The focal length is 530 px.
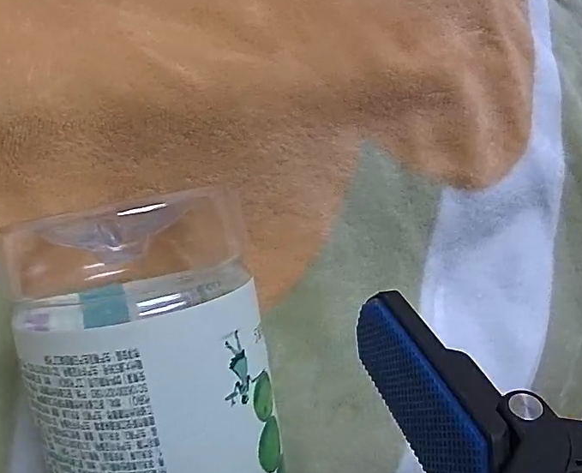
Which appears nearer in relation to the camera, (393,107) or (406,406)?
(406,406)

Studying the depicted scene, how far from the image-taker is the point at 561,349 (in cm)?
22.3

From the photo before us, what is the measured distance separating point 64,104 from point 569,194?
0.696ft

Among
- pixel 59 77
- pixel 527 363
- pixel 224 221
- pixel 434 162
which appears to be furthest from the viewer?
pixel 527 363

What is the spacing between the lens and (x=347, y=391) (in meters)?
0.19

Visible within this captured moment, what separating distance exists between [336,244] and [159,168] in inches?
2.59

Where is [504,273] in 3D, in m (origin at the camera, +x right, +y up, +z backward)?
(0.091, -0.018, -0.211)

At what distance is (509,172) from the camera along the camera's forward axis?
0.675 ft

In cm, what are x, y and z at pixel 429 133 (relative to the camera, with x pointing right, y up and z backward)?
(5.2, 3.6, -18.9)

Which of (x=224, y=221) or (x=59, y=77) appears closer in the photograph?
(x=59, y=77)

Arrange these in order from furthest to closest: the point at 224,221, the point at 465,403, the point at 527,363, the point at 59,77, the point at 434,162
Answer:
the point at 527,363, the point at 434,162, the point at 224,221, the point at 59,77, the point at 465,403

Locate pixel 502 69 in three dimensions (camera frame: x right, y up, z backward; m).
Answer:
(0.091, 0.062, -0.199)

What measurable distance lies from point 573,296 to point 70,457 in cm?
21.8

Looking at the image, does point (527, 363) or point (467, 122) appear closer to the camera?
point (467, 122)

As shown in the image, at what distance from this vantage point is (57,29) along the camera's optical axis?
5.29 inches

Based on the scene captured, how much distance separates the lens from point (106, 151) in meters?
0.15

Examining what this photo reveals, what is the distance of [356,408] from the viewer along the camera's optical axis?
188 mm

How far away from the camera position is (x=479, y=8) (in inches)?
7.49

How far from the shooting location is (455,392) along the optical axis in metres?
0.09

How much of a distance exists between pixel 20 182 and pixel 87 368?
0.222 feet

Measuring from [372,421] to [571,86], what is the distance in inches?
6.69

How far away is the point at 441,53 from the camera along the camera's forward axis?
0.606ft
